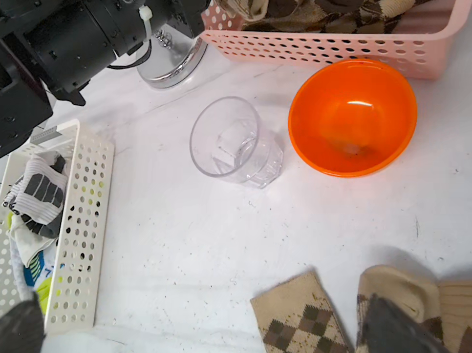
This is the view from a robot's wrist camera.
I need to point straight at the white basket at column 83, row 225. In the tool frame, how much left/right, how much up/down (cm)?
17.5 centimeters to the left and 24.2 centimeters down
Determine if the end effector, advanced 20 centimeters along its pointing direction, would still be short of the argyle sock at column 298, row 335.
no
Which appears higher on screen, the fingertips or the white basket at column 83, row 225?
the white basket at column 83, row 225
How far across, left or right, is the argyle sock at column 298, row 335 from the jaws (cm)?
9.3 centimeters to the right
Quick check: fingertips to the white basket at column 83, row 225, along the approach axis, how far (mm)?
309 millimeters
